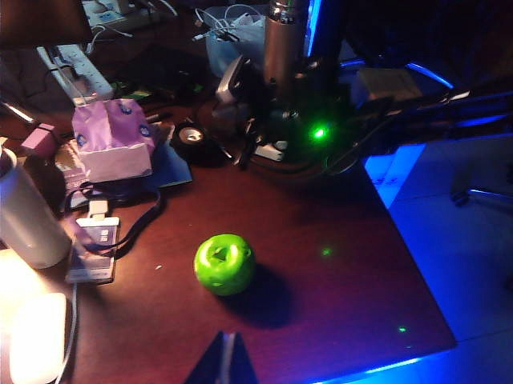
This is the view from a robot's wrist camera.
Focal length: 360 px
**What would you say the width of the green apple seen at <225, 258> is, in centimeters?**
7.8 centimeters

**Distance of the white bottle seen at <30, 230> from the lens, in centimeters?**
45.5 centimeters

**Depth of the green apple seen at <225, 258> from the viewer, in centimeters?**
47.1 centimeters

